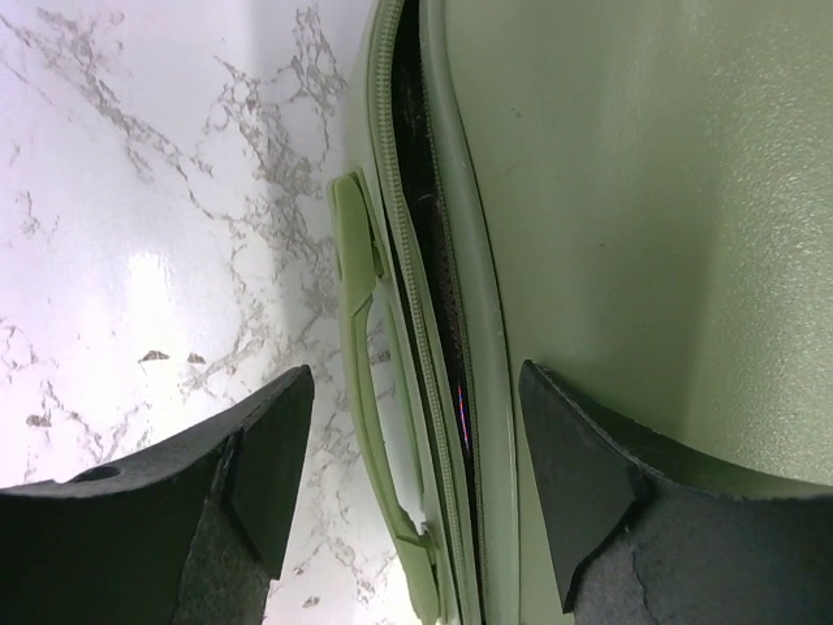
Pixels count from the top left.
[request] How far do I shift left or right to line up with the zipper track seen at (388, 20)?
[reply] 0.8 cm to the left
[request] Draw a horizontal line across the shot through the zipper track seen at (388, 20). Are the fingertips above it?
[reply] no
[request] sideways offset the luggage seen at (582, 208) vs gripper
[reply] 4.1 cm to the right
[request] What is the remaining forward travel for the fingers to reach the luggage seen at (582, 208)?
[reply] 2.0 cm
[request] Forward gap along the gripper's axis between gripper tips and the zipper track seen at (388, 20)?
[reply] 7.2 cm
